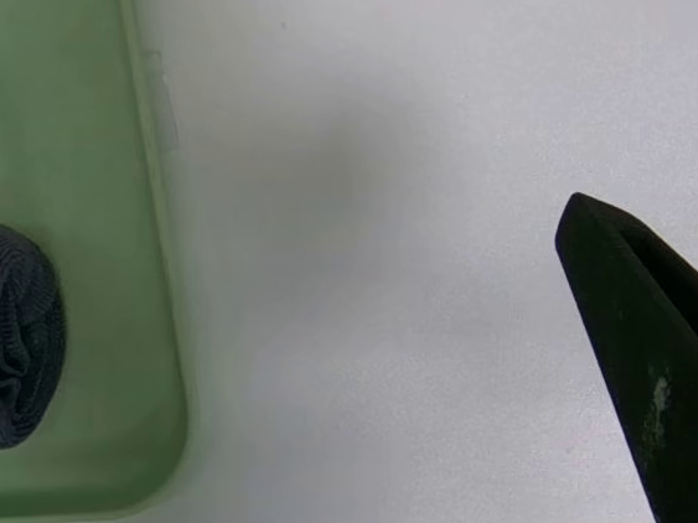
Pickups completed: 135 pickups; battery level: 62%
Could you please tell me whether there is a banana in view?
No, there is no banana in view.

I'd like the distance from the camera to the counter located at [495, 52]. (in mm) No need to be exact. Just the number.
238

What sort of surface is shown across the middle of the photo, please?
A plain, pale grey-white surface

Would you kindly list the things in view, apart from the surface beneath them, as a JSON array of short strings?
["green tray", "dark knitted fabric item", "black gripper finger"]

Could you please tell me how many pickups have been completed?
135 pickups

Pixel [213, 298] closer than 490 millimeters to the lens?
Yes.

